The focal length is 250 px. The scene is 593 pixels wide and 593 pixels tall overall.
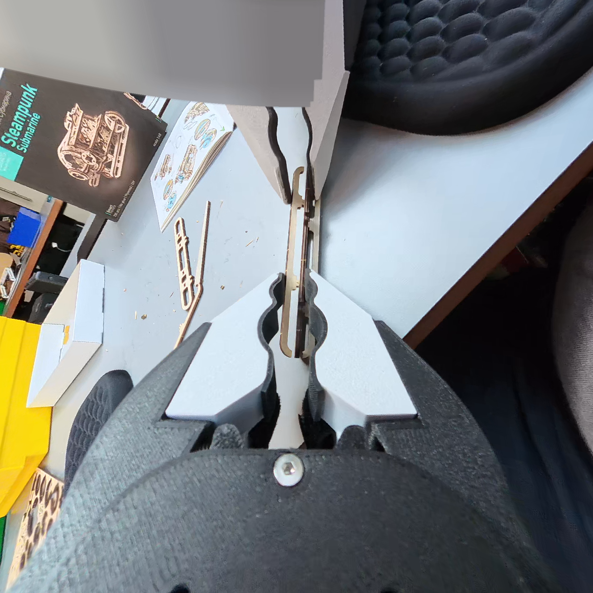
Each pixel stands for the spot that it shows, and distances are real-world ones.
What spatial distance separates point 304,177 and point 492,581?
19.4 centimetres

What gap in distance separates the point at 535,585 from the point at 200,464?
60 millimetres

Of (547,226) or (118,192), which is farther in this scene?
(118,192)

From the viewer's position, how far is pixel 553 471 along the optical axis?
0.16m

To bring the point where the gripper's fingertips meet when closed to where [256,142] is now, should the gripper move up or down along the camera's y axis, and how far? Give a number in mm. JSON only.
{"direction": "up", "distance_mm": 75}

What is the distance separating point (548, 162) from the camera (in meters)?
0.10

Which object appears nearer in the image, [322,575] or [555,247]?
[322,575]

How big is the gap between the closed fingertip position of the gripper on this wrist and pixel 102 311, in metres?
0.38

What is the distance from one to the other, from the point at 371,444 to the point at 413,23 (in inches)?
8.41

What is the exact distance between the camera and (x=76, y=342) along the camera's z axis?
332 mm

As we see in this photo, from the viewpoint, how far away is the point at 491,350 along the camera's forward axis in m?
0.20

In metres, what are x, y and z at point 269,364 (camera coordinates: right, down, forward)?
(-0.008, 0.021, 0.078)

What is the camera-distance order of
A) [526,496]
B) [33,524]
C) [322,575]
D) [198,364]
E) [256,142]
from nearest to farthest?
1. [322,575]
2. [198,364]
3. [256,142]
4. [526,496]
5. [33,524]

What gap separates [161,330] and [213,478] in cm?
24.6

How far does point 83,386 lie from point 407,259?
45.3cm

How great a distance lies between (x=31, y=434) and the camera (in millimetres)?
373

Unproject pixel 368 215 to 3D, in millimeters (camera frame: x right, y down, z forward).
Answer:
(42, -48, 147)

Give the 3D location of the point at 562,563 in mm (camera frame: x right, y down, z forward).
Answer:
(164, 164, 153)

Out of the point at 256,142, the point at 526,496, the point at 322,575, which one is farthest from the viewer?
the point at 526,496

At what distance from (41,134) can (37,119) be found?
0.02m

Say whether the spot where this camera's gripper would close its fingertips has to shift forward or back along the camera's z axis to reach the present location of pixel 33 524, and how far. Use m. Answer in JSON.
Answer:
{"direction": "forward", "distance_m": 0.182}

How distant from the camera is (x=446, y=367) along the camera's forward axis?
219mm

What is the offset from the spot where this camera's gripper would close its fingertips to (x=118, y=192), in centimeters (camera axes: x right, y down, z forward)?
(-31.2, -16.8, 28.4)

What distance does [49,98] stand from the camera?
33.0 centimetres

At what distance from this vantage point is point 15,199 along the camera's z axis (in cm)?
324.4

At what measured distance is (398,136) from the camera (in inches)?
5.81

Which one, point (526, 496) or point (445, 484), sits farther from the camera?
point (526, 496)
